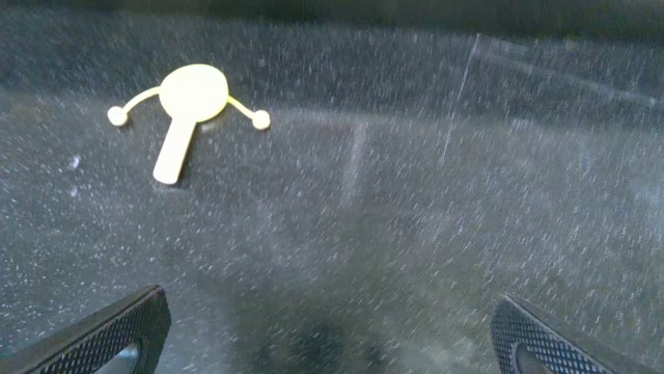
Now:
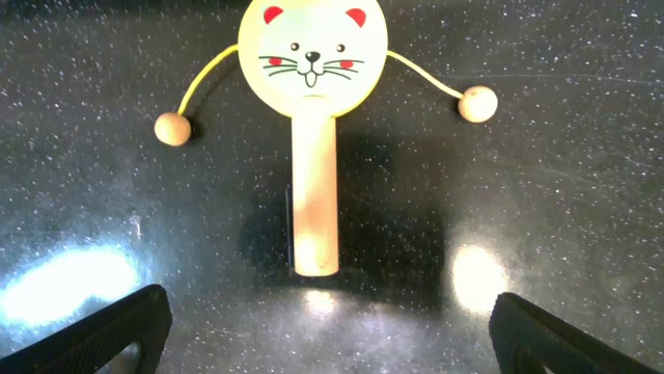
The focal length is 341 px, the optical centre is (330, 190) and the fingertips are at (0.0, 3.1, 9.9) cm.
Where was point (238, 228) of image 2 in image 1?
[133, 166]
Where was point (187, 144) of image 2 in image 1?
[123, 127]
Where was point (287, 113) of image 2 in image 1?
[171, 116]
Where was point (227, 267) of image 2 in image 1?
[119, 185]
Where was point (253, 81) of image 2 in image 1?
[163, 103]
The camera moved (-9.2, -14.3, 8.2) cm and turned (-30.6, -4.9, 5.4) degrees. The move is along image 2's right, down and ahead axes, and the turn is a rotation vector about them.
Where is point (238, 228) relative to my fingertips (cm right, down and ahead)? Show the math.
Match in image 1: (133, 166)
Lens distortion: small
Without the rotation = (133, 166) rotated by (30.6, 4.9, -5.4) degrees = (128, -16)
Disparity in y = -16 - 228 = -244 px
Pixels from centre = -16 - 190 = -206 px
Depth = (focal length * move down - pixels from centre * move ahead) / disparity = (341 * (-14.3) - (-206) * 8.2) / (-244) = (-4876.3 - (-1689.2)) / (-244) = -3187.1 / (-244) = 13.1 cm
Right of the camera = (x - centre x) * depth / focal length = (238 - 330) * 13.1 / 341 = -3.5 cm
Down from the camera = (y - centre y) * depth / focal length = (228 - 190) * 13.1 / 341 = 1.5 cm
From the fingertips = (right, down, depth) - fingertips = (-3.5, 1.5, 13.1) - (0.0, 3.1, 9.9) = (-3.5, -1.6, 3.2) cm
Between the fingers? no
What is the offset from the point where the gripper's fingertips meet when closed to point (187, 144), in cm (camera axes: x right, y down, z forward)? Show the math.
Match in image 1: (123, 127)
Lens distortion: small
Without the rotation = (123, 127) rotated by (30.6, 4.9, -5.4) degrees = (97, -69)
Disparity in y = -69 - 144 = -213 px
Pixels from centre = -69 - 190 = -259 px
Depth = (focal length * move down - pixels from centre * move ahead) / disparity = (341 * (-14.3) - (-259) * 8.2) / (-213) = (-4876.3 - (-2123.8)) / (-213) = -2752.5 / (-213) = 12.9 cm
Right of the camera = (x - centre x) * depth / focal length = (187 - 330) * 12.9 / 341 = -5.4 cm
Down from the camera = (y - centre y) * depth / focal length = (144 - 190) * 12.9 / 341 = -1.7 cm
From the fingertips = (right, down, depth) - fingertips = (-5.4, -1.7, 12.9) - (0.0, 3.1, 9.9) = (-5.4, -4.8, 3.0) cm
Between the fingers? no
